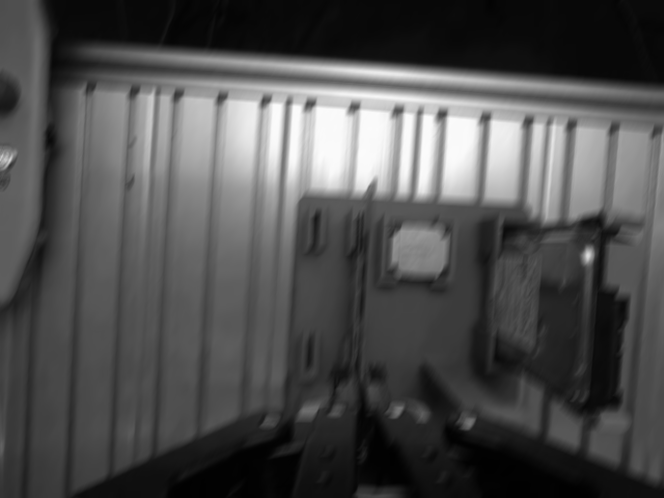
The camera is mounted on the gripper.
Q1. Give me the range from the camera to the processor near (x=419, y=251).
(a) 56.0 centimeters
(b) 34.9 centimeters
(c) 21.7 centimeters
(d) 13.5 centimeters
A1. (b) 34.9 centimeters

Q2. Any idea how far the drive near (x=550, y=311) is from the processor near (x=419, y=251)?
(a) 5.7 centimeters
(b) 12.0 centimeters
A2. (b) 12.0 centimeters

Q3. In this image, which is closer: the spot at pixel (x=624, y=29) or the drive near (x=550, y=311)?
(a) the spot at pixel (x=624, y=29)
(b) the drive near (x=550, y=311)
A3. (b) the drive near (x=550, y=311)

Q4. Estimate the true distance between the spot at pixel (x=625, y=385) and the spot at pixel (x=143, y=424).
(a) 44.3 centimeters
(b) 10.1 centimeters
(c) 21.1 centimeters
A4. (a) 44.3 centimeters

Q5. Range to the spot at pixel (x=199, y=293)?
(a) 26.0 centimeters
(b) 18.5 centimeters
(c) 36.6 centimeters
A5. (c) 36.6 centimeters

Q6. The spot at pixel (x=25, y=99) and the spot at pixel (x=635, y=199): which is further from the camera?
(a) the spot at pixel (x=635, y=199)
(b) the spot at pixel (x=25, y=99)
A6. (a) the spot at pixel (x=635, y=199)

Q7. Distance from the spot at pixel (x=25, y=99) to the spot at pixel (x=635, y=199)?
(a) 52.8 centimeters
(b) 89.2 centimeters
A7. (a) 52.8 centimeters

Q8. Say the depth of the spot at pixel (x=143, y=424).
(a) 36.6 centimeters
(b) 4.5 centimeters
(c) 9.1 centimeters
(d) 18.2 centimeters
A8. (a) 36.6 centimeters

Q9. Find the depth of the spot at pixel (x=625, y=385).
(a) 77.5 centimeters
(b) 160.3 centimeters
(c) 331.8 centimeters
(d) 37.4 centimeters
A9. (d) 37.4 centimeters

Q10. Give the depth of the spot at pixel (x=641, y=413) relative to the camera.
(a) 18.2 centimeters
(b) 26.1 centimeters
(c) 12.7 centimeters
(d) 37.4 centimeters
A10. (d) 37.4 centimeters

